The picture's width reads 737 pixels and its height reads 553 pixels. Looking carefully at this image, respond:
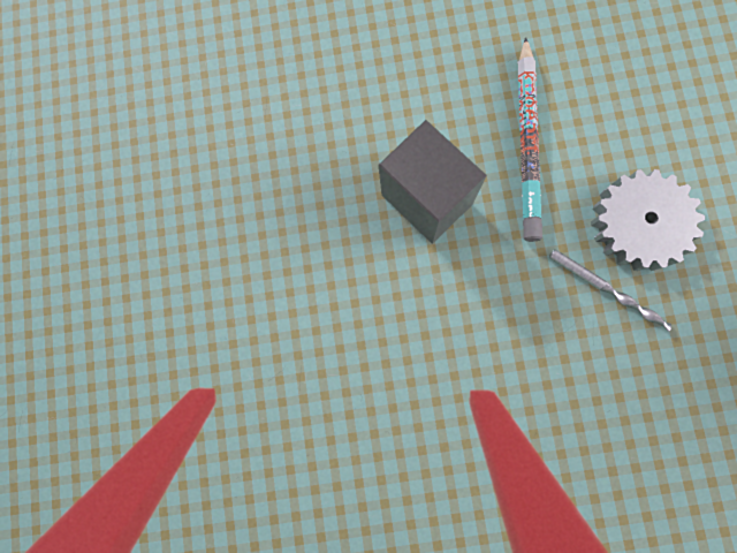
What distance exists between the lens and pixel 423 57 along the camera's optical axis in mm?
299

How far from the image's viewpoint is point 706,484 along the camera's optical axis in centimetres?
25.3

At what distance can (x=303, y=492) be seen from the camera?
265 mm

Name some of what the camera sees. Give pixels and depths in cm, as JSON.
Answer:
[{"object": "pencil", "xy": [529, 146], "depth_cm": 27.7}, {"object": "gear", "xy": [660, 214], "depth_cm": 26.4}, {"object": "block", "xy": [430, 181], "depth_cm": 23.6}]

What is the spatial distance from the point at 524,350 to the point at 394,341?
71mm

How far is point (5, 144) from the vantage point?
30.8 cm

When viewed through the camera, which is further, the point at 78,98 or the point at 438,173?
the point at 78,98

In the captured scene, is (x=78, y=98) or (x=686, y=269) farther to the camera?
(x=78, y=98)

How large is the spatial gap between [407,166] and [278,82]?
119 millimetres

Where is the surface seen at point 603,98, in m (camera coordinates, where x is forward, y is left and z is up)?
(0.288, -0.138, 0.104)

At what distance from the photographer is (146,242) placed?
292 millimetres

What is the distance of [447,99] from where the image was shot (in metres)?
0.29

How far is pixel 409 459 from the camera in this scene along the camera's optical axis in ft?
0.87

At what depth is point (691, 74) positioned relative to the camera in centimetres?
28.7

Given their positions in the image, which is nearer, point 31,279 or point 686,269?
point 686,269

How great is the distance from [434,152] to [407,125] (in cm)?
6.3

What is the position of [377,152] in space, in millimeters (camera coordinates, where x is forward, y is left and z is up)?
(292, -5, 73)

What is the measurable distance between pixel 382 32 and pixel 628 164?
0.17m
